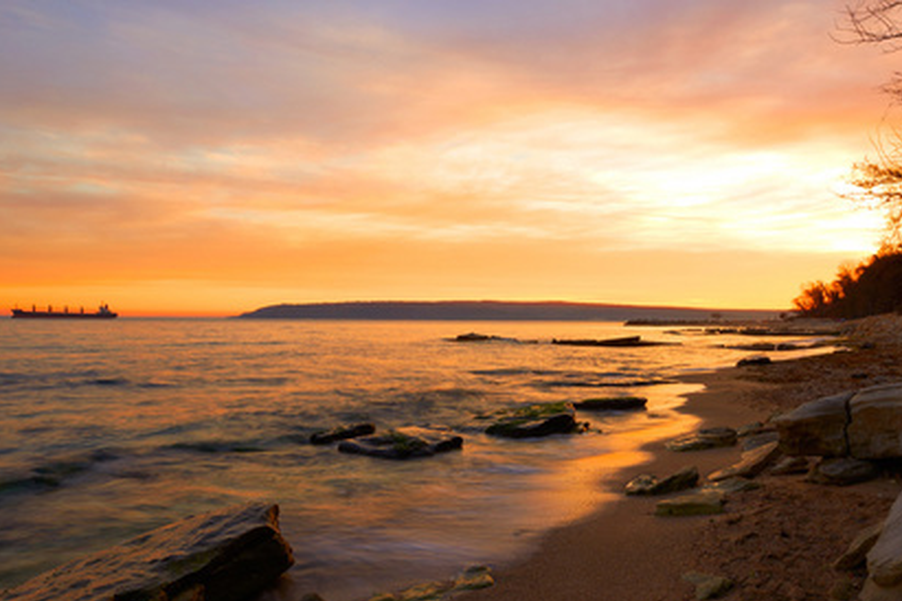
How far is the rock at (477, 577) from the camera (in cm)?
512.9
